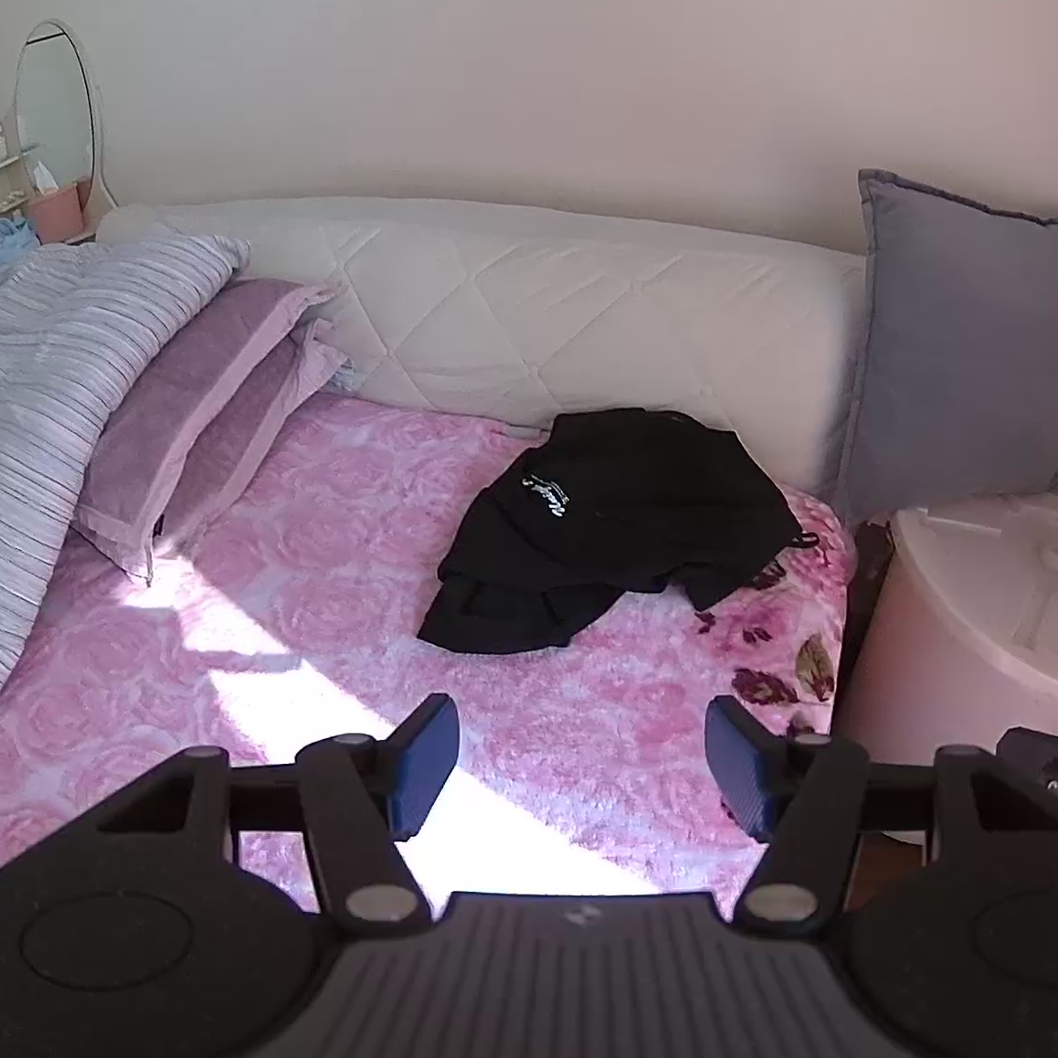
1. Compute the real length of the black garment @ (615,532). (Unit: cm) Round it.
about 38 cm
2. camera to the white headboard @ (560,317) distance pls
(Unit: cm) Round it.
about 82 cm
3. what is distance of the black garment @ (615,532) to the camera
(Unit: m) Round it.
about 0.72 m
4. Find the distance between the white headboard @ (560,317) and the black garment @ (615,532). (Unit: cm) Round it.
about 30 cm
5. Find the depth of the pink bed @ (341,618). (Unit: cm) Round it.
about 69 cm
